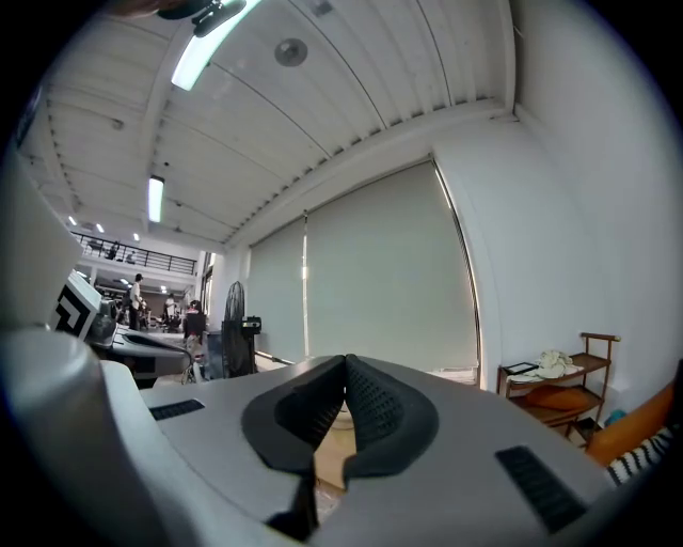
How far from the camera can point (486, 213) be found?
1.015 meters

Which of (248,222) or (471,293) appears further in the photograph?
(248,222)

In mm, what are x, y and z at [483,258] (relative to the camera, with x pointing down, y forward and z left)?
(-102, 989, -1043)

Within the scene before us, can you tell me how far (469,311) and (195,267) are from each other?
32.206 ft

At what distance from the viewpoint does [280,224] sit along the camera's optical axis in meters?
2.902

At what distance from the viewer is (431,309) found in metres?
1.329

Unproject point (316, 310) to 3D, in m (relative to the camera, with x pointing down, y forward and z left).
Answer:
(0.507, 2.069, 0.366)

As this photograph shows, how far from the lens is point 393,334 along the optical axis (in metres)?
1.474

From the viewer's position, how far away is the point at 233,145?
1.514 metres

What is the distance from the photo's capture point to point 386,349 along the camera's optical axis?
1.477 m

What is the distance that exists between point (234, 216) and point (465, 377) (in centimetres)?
444.3

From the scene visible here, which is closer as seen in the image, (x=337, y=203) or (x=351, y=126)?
(x=351, y=126)

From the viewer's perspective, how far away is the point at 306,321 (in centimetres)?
213.4

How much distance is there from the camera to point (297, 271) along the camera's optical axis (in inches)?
95.74

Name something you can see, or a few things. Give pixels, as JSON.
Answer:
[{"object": "tabletop", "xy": [330, 449]}]

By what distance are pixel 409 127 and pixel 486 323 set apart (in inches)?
82.04

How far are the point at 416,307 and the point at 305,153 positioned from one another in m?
2.301
